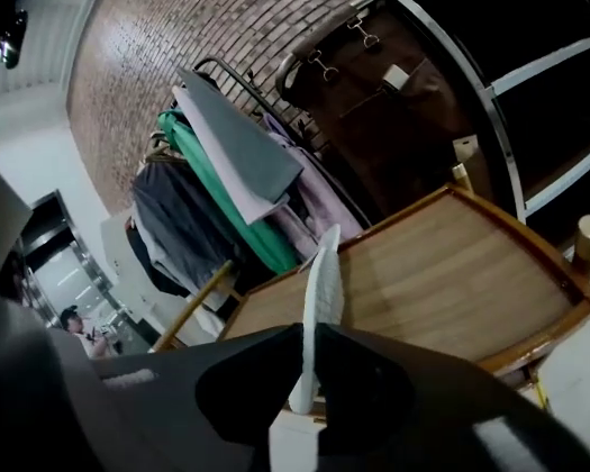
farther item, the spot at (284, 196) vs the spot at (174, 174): the spot at (174, 174)
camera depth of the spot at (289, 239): 475 mm
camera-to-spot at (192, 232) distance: 658 mm
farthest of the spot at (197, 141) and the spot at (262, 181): the spot at (197, 141)
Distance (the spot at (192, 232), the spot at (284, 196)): 494 mm
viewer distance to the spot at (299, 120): 519 mm
